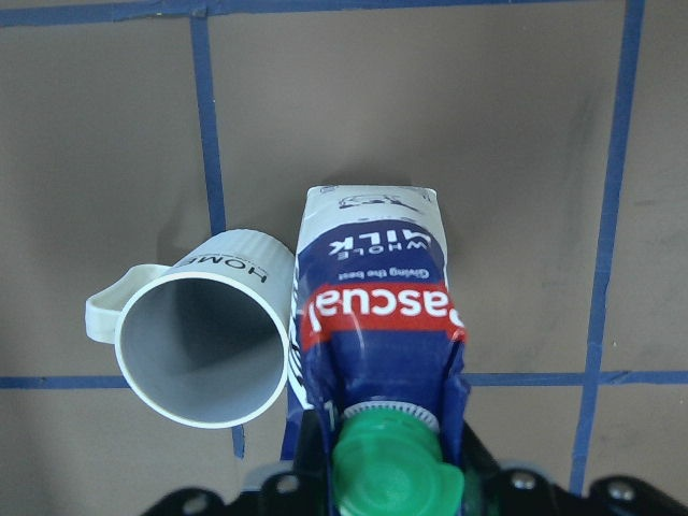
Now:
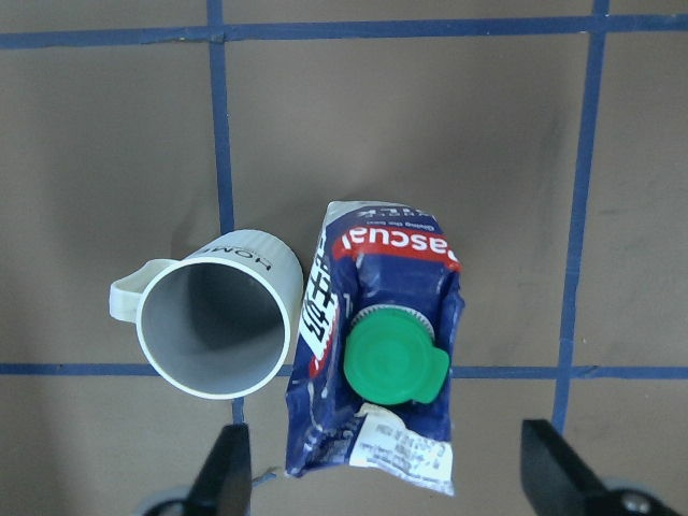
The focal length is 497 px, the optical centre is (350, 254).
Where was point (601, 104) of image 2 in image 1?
[639, 81]
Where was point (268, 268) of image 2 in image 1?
[263, 279]
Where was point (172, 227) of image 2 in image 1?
[157, 228]
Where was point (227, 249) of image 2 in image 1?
[216, 259]
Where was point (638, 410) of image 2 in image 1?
[670, 416]
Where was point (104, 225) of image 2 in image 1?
[82, 227]
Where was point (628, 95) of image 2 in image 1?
[669, 70]
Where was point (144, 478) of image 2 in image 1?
[139, 494]
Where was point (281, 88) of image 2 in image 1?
[273, 69]
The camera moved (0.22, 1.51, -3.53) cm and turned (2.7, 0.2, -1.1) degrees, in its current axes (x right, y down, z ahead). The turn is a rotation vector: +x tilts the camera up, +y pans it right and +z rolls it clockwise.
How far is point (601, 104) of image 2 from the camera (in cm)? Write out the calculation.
In image 1: (639, 81)
Lens distortion: small
With the camera's turn undone = (639, 81) rotated by (-2.7, -0.2, 1.1) degrees = (635, 113)
Disparity in x = 635 − 601 = 34 px
Pixels from centre = 635 − 350 = 285 px
Depth = (focal length × move right − pixels from centre × move ahead) / disparity = (497 × 0.22 − 285 × (-3.53)) / 34 = (109.34 − (-1006.05)) / 34 = 1115.39 / 34 = 32.8 cm
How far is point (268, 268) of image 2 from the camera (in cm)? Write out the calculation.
In image 1: (263, 279)
Lens distortion: small
With the camera's turn undone = (263, 279) rotated by (-2.7, -0.2, 1.1) degrees = (260, 301)
Disparity in y = 301 − 268 = 33 px
Pixels from centre = 301 − 254 = 47 px
Depth = (focal length × move down − pixels from centre × move ahead) / disparity = (497 × 1.51 − 47 × (-3.53)) / 33 = (750.47 − (-165.91)) / 33 = 916.38 / 33 = 27.8 cm
